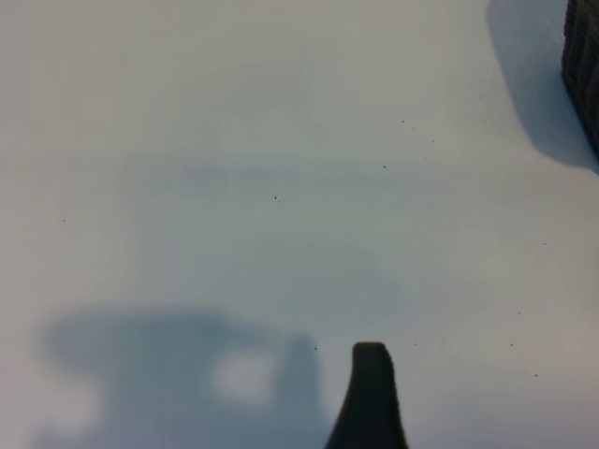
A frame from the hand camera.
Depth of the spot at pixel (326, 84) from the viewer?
Roughly 39.4 centimeters.

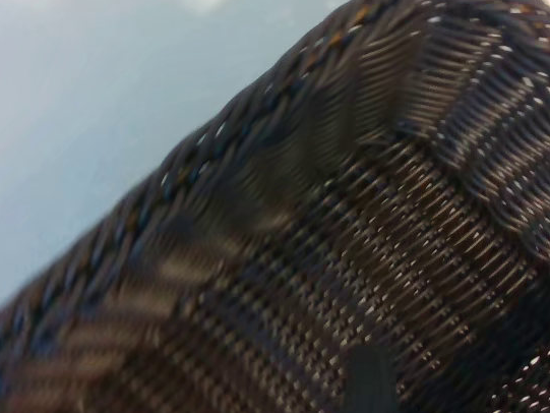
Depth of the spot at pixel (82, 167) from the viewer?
Roughly 25.4 centimeters.

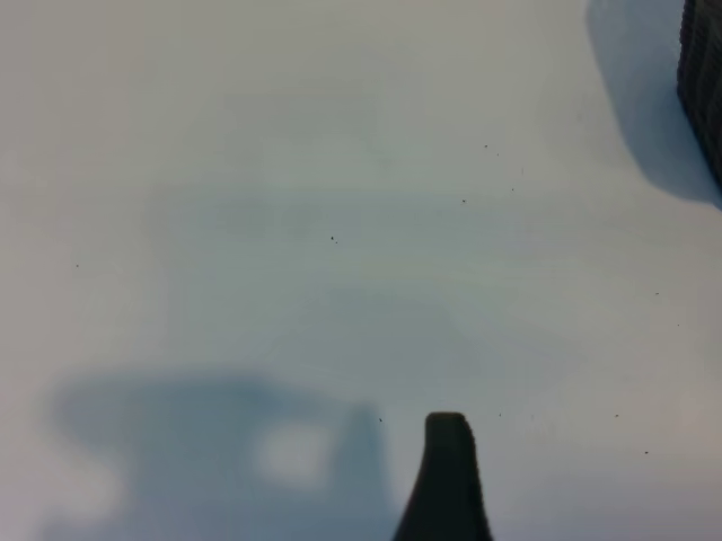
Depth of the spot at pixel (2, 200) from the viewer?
Roughly 34.7 centimeters.

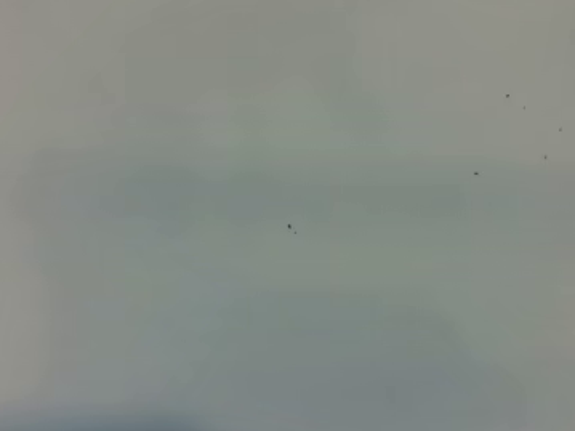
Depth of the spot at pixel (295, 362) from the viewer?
Roughly 31.0 centimeters.

